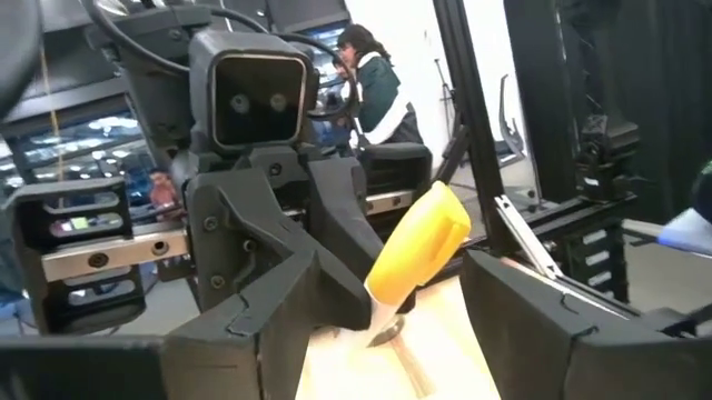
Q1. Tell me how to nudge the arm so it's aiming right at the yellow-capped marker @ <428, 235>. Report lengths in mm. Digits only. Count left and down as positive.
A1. [-6, -21]

